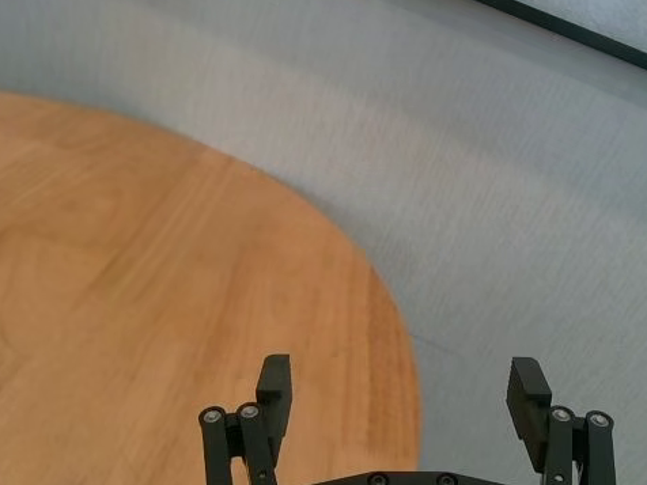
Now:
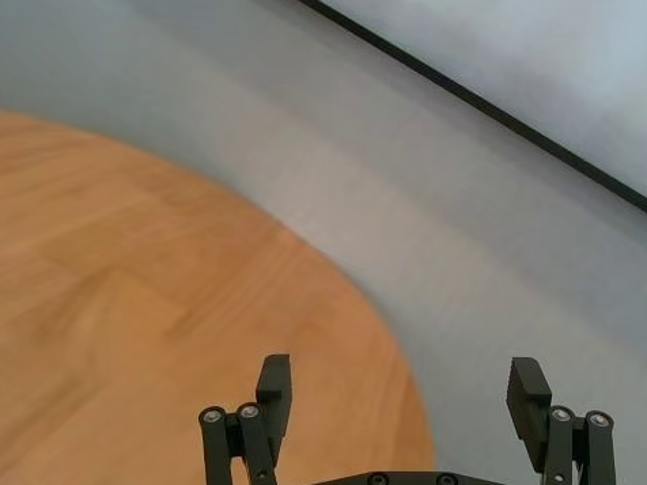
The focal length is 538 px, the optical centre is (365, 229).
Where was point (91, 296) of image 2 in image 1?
out of view
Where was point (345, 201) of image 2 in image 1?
[265, 104]
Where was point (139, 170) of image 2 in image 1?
[21, 117]
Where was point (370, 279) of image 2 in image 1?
[310, 182]
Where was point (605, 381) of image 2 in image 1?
[568, 231]
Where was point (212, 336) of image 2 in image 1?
[145, 278]
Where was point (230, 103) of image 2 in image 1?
[107, 19]
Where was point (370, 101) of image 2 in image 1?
out of view
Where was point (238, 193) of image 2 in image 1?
[146, 121]
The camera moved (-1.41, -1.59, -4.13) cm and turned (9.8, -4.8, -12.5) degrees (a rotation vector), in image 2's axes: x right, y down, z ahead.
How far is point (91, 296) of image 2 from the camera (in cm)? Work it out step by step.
Same point in image 1: out of view, so can't triangulate
Estimated depth ~ 39.6 cm
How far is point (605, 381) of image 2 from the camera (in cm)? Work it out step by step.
Same point in image 1: (568, 231)
Lens distortion: small
Without the rotation = (568, 231) rotated by (-9.8, 4.8, 12.5) degrees = (610, 377)
Disparity in x = 610 - 605 = 5 px, too small to triangulate
Estimated depth ~ 53.9 cm
